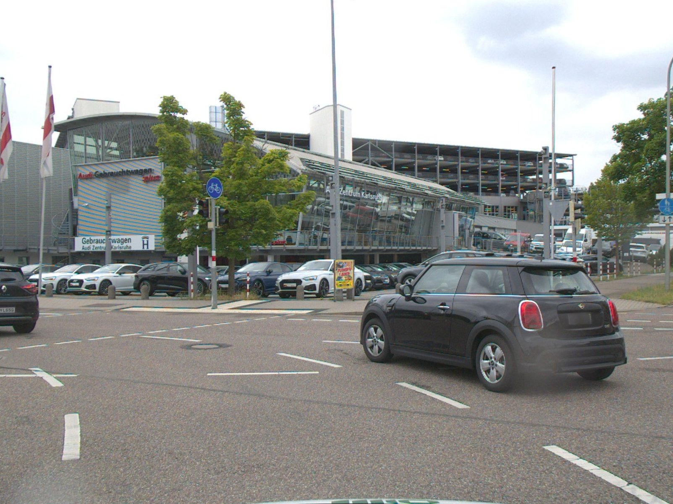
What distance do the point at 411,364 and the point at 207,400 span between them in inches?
128

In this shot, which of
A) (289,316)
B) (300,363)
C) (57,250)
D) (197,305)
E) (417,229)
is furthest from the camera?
(417,229)

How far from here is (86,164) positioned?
52.7 meters

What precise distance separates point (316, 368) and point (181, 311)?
11.9 metres

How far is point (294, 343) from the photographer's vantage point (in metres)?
11.7

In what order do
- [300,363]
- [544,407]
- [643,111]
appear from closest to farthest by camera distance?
[544,407], [300,363], [643,111]

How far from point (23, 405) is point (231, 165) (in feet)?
56.8

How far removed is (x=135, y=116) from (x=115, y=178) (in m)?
5.02

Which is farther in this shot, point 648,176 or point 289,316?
point 648,176

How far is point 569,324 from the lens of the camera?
684cm

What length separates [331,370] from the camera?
29.1 ft

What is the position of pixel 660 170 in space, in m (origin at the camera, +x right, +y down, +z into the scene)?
(13.05, -3.12, 27.09)

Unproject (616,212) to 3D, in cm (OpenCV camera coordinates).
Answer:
(1617, -215, 3889)

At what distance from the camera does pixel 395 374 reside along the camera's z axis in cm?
843

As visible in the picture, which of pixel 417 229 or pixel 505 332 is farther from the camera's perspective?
pixel 417 229

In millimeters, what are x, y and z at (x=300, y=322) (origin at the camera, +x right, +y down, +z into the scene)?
(-830, 1576, 15890)

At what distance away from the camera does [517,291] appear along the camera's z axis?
7971mm

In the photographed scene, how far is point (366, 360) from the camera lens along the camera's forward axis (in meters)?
9.72

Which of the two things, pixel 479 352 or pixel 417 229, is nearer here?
pixel 479 352

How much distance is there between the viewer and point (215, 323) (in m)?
16.0

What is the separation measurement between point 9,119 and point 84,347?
70.8ft

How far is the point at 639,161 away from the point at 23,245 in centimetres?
5417

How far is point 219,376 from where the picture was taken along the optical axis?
27.8 feet
